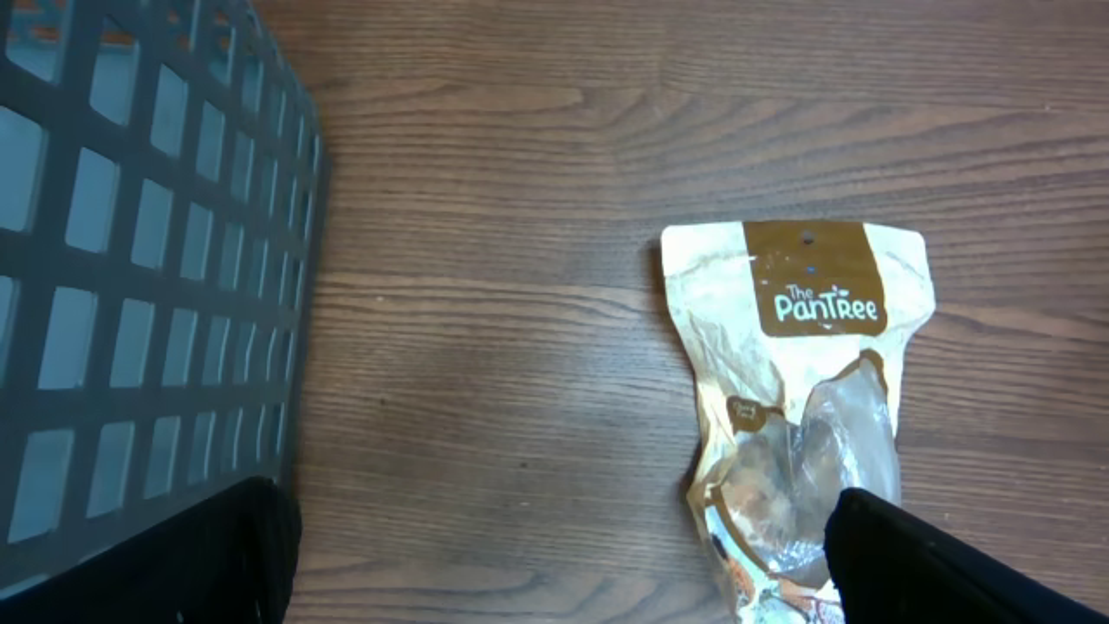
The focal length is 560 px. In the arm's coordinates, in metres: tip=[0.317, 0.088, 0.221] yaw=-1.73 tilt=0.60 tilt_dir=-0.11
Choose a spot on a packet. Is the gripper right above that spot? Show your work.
Packet: pixel (799, 295)
Spot straight below the gripper: (566, 428)
Gap right in the picture: about 0.119 m
Gap up in the picture: about 0.072 m
Picture right, in the arm's axes = (cos(yaw), sin(yaw)) = (cos(-1.73), sin(-1.73)) = (-0.159, -0.987)
Picture up, in the arm's axes = (-sin(yaw), cos(yaw)) = (0.987, -0.159)
Move = gap right * picture right + gap up * picture up = 0.119 * (-0.159, -0.987) + 0.072 * (0.987, -0.159) = (0.052, -0.129) m
Target = tip + move = (0.317, 0.088) + (0.052, -0.129) = (0.369, -0.041) m
Distance to move = sqrt(0.052^2 + (-0.129)^2) = 0.139 m
Lined up (within 0.02 m)? 0.139 >= 0.02, so no
